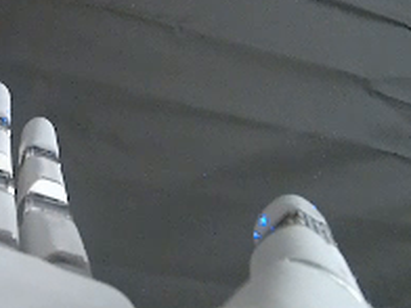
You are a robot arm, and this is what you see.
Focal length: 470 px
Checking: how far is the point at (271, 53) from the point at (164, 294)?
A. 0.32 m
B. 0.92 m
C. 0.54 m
A

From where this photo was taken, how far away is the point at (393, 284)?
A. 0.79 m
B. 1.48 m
A

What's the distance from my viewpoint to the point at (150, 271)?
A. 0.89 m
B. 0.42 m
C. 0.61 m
C

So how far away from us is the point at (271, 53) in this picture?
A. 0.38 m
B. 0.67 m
B

